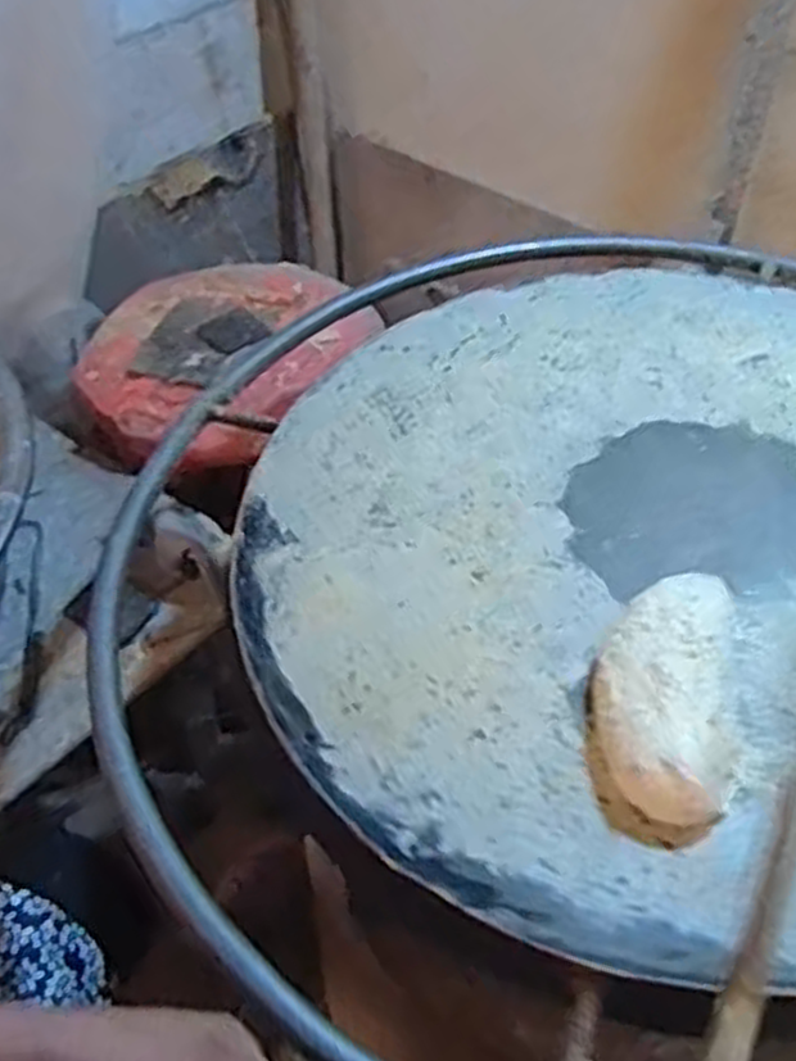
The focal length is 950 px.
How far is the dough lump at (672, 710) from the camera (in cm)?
56.4
